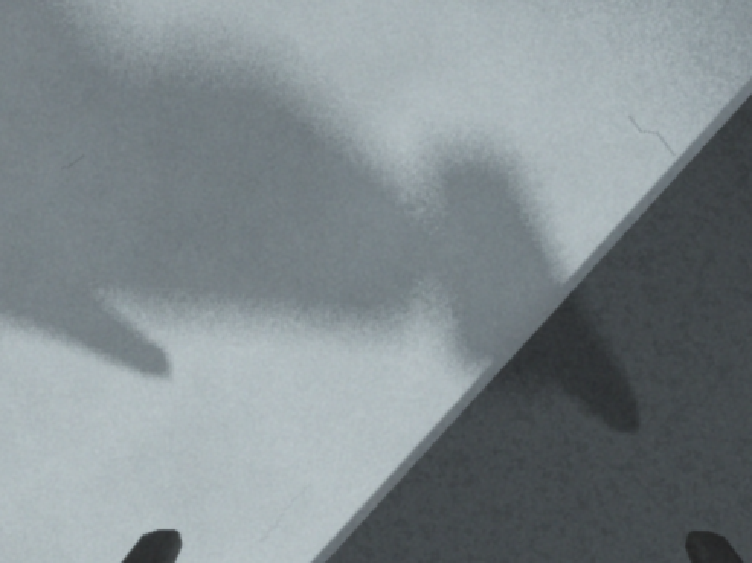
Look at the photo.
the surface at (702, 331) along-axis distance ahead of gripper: 40 mm
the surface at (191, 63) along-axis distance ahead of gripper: 86 mm
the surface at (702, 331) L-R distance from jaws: right: 60 mm
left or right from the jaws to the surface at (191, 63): left
